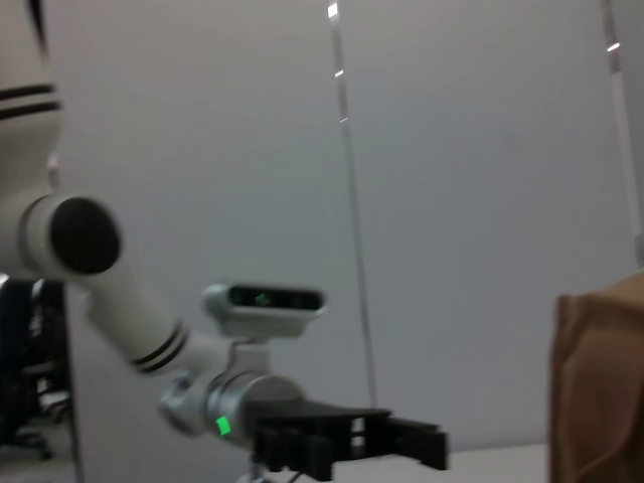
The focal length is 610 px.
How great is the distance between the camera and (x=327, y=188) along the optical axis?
0.867 metres

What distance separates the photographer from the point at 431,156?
87.8cm

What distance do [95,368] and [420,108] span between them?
578 millimetres

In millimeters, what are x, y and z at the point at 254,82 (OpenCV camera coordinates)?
(-106, -227, 863)

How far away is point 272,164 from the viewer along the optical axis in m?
0.861

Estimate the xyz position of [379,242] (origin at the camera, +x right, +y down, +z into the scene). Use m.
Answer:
(0.073, -0.001, 0.872)

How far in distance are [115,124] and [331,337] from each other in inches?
16.63

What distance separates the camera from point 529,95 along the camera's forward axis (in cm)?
89.2

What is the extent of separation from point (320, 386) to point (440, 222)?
0.952ft

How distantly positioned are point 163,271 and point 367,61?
41.3 cm

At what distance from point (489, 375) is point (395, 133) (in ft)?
1.221

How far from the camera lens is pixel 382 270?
871 mm

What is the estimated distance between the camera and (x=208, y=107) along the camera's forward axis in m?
0.857

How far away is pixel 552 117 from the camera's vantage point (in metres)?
0.895

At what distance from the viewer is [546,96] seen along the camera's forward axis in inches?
35.22

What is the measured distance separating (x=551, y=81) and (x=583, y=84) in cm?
4.7

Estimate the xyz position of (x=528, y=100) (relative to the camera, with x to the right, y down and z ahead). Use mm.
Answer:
(290, -208, 892)

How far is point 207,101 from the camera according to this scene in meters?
0.857
